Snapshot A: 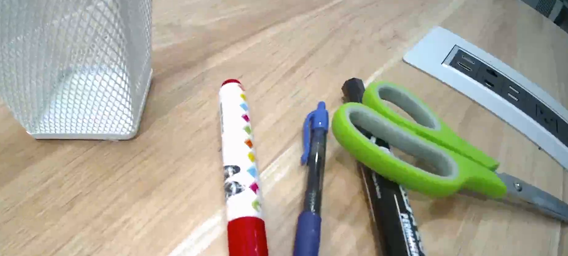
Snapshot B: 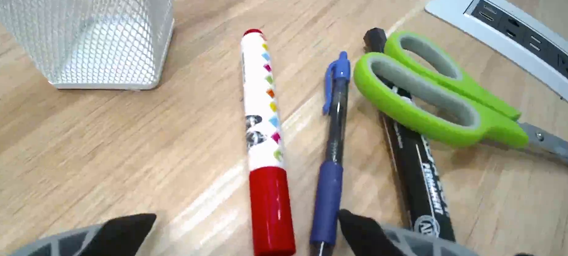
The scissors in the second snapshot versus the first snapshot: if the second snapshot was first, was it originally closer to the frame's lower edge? No.
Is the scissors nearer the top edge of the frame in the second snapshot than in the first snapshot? Yes.
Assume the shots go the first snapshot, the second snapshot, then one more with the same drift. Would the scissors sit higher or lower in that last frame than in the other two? Higher.
